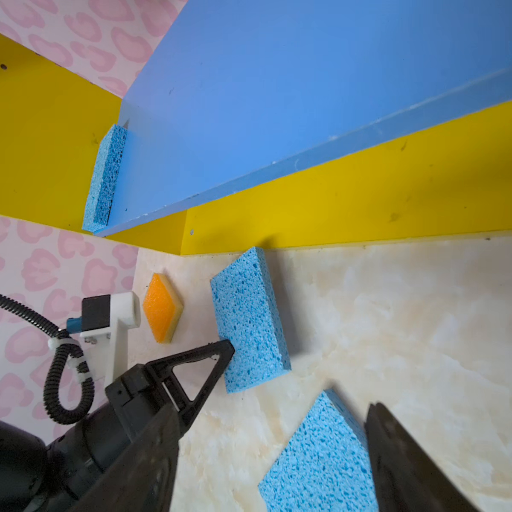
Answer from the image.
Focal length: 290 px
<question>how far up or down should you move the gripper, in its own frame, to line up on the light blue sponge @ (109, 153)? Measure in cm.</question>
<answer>3.5 cm up</answer>
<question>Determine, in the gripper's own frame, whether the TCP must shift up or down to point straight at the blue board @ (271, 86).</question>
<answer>Up</answer>
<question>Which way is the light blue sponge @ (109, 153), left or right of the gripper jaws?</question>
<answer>Left</answer>
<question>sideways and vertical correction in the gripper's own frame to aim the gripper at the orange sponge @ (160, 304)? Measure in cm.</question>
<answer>18.4 cm left; 20.3 cm down</answer>
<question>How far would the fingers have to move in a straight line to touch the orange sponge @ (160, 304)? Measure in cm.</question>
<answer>44.2 cm</answer>
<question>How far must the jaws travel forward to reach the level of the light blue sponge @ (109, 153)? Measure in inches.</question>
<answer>12.2 in</answer>
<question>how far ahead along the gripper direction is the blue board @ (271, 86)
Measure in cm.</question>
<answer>9.8 cm</answer>
